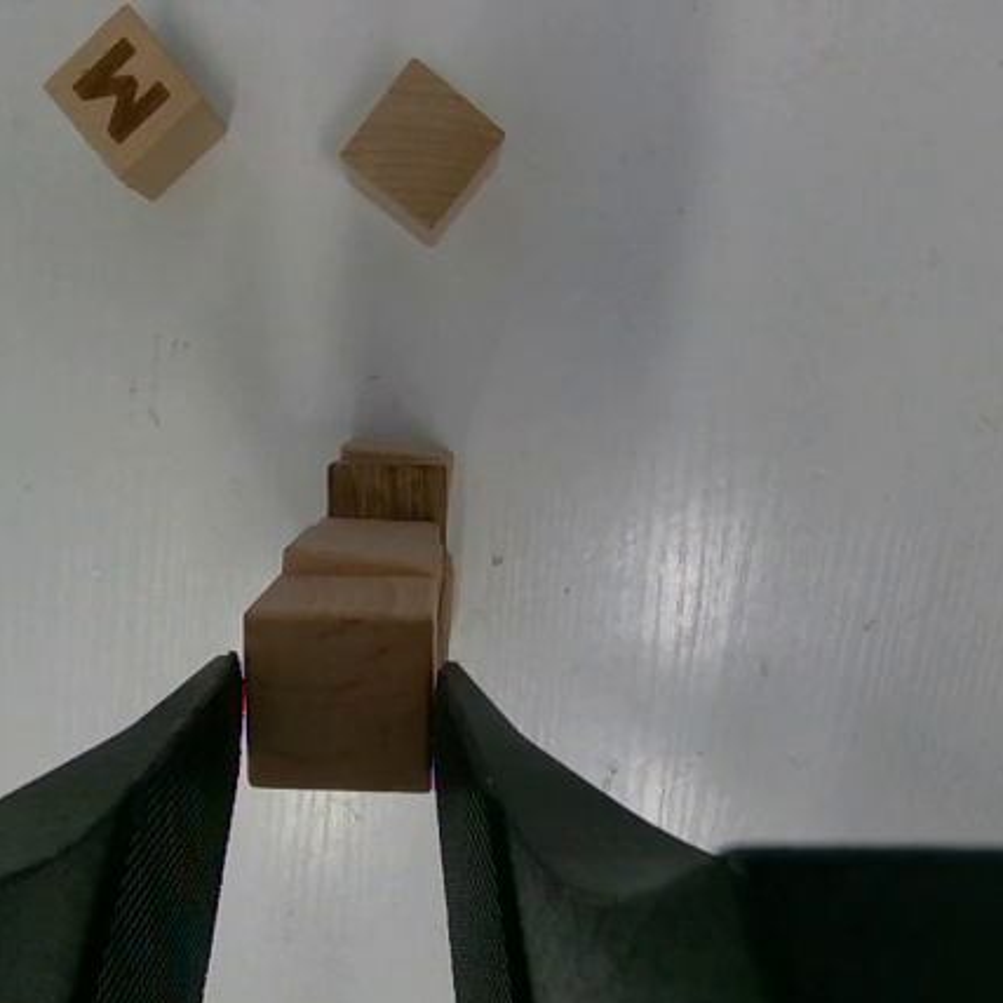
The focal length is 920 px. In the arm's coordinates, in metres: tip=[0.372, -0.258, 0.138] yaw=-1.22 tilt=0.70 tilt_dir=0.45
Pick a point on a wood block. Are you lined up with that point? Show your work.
Wood block: pixel (130, 99)
Going straight down, the gripper lands at: (333, 678)
Offset right in the image ≈ -0.064 m
Offset up in the image ≈ 0.118 m
Image right, in the arm's axes = (cos(yaw), sin(yaw)) = (cos(-1.22), sin(-1.22)) = (0.344, -0.939)
Image up, in the arm's axes = (-sin(yaw), cos(yaw)) = (0.939, 0.344)
Move = offset right · image right + offset up · image up = -0.064 · (0.344, -0.939) + 0.118 · (0.939, 0.344) = (0.089, 0.101) m
New position = tip + move = (0.372, -0.258) + (0.089, 0.101) = (0.461, -0.157) m
Distance to move = √(0.089² + 0.101²) = 0.135 m
Lined up (within 0.02 m)? 0.135 ≥ 0.02, so no
